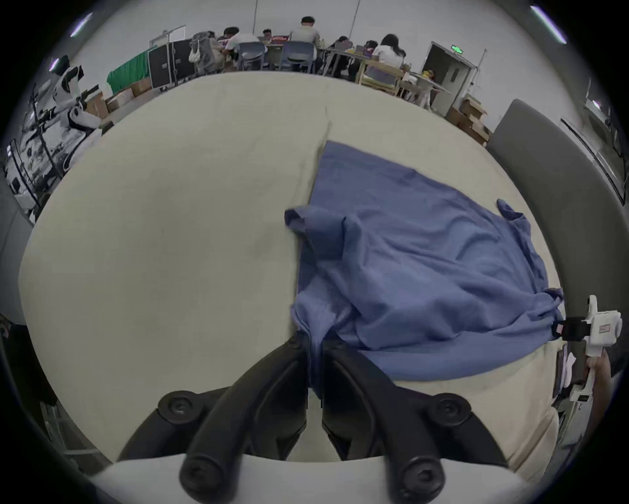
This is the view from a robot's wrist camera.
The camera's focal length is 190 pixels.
The picture puts pixel (209, 155) at a depth of 22.7 cm.
Pixel (466, 174) lies at roughly 36.3 cm from the camera.
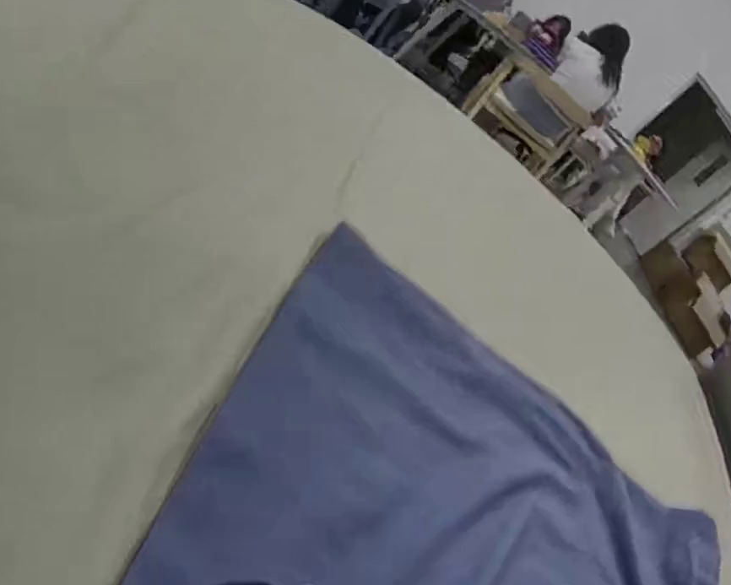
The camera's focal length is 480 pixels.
The picture puts pixel (633, 269) at a depth of 493.5 cm.
Pixel (213, 343) lies at roughly 26.3 cm from the camera.
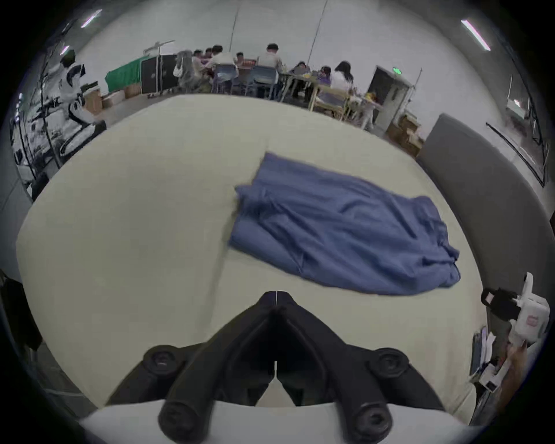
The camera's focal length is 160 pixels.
The picture puts pixel (397, 331) at a depth of 17.5 cm.
Pixel (151, 160) lies at roughly 30.4 cm from the camera.
